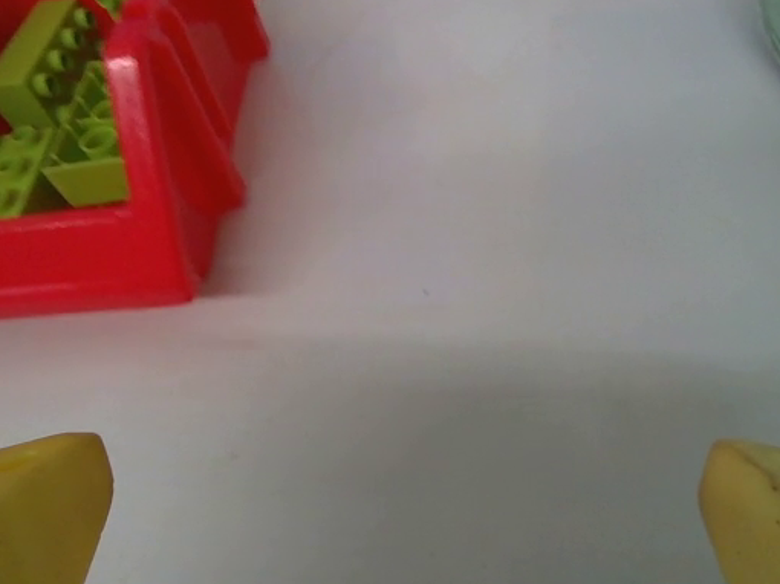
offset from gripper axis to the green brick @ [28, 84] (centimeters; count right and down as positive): -14.6, -2.7
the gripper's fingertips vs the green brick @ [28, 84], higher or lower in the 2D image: lower
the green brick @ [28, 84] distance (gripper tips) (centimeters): 22.2
